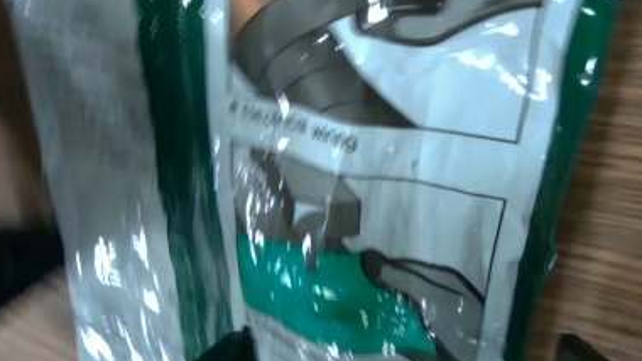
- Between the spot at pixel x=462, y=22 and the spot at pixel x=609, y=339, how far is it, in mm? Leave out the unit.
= 66
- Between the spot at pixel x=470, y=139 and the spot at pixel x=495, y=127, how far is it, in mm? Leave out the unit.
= 5
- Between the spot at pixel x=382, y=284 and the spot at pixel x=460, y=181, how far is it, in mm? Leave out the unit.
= 25
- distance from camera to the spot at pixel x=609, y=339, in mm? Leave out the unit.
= 98
